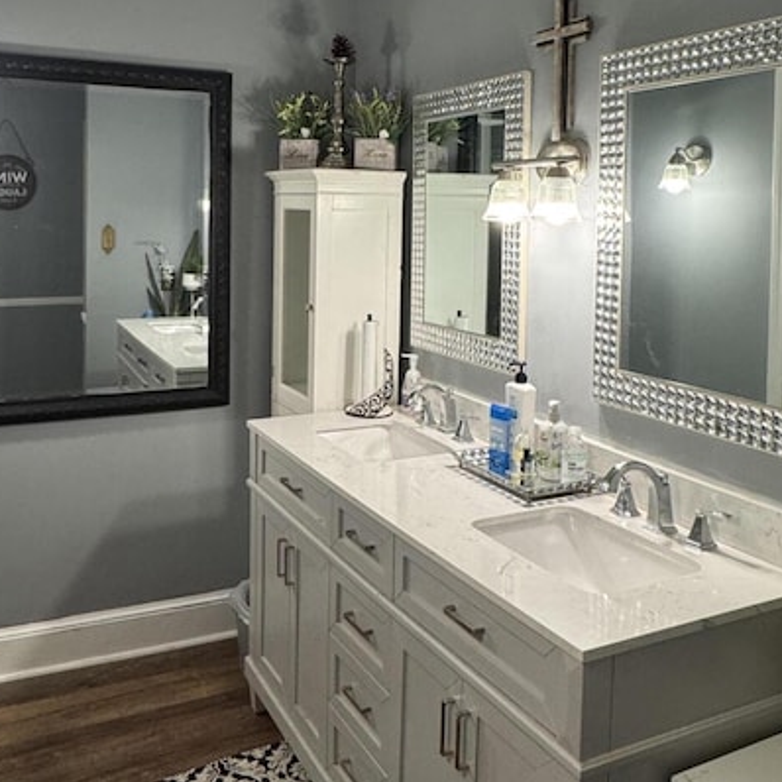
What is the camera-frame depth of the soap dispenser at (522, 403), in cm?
218.4
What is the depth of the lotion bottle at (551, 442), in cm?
209.2
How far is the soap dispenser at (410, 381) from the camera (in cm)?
281.1
